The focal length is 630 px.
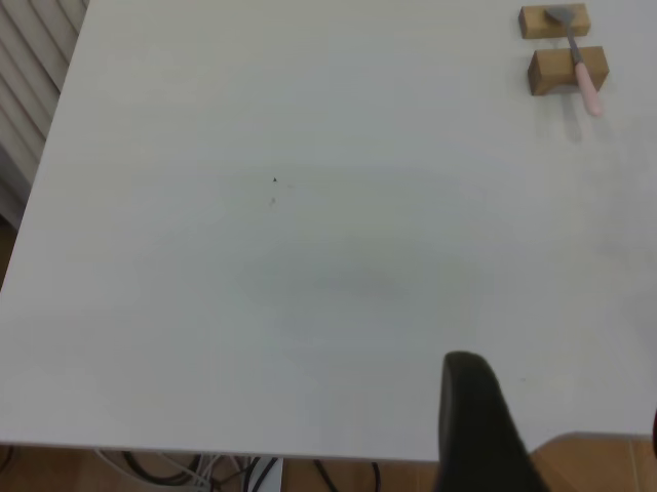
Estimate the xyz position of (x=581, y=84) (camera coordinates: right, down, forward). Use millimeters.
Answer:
(213, -147, 549)

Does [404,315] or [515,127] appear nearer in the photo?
[404,315]

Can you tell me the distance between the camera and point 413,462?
44.5cm

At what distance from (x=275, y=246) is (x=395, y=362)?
0.140m

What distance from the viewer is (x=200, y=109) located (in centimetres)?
59.7

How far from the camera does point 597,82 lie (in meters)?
0.574

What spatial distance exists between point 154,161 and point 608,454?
1119mm

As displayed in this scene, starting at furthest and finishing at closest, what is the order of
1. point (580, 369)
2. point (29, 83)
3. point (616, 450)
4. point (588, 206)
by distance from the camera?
point (616, 450) → point (29, 83) → point (588, 206) → point (580, 369)

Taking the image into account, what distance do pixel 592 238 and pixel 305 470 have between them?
0.921 m

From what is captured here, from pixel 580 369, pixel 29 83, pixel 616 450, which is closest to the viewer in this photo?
pixel 580 369

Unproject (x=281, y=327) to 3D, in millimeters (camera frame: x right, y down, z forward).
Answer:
(-42, 58, 492)

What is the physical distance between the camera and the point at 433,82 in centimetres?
59.9

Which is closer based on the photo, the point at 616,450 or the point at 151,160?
the point at 151,160

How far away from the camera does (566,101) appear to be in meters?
0.580

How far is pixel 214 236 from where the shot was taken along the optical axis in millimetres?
533

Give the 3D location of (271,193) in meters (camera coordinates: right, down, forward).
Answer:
(-0.056, -0.053, 0.550)

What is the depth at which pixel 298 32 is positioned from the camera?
63.7 centimetres

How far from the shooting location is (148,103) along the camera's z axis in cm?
60.4

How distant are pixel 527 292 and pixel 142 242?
0.318m

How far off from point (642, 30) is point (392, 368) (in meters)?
0.422

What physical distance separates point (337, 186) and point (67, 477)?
106.1cm

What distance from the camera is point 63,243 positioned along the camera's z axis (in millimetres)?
537

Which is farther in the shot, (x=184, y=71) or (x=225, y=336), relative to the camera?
(x=184, y=71)
